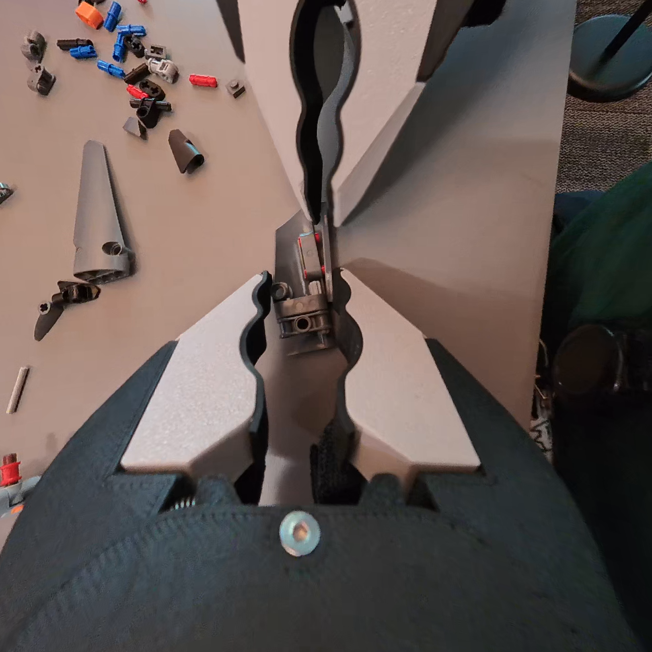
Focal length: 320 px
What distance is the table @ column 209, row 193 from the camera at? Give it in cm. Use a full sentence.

The table @ column 209, row 193 appears at a camera distance of 16.3 cm.

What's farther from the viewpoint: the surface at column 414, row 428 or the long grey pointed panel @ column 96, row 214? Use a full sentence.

Ranking the surface at column 414, row 428 and the long grey pointed panel @ column 96, row 214 by depth, the farther comes out as the long grey pointed panel @ column 96, row 214.

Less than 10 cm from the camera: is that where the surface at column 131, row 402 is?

Yes.

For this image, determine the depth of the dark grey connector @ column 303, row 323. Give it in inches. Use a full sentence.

Looking through the camera, the dark grey connector @ column 303, row 323 is about 5.6 in away.

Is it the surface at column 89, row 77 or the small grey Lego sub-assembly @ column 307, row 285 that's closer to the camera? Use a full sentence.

For the surface at column 89, row 77 versus the small grey Lego sub-assembly @ column 307, row 285, closer to the camera is the small grey Lego sub-assembly @ column 307, row 285.

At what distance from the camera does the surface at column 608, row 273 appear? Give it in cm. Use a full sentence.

The surface at column 608, row 273 appears at a camera distance of 12.4 cm.

